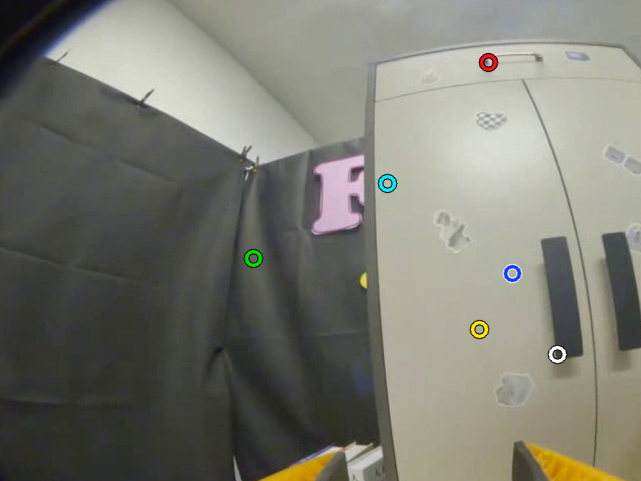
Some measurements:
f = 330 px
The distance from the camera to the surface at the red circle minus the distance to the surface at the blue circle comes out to 0.152 meters.
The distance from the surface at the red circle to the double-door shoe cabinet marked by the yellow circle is 0.551 meters.
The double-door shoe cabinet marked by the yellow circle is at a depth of 0.330 meters.
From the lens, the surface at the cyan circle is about 0.473 meters away.
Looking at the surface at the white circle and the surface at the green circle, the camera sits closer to the surface at the white circle.
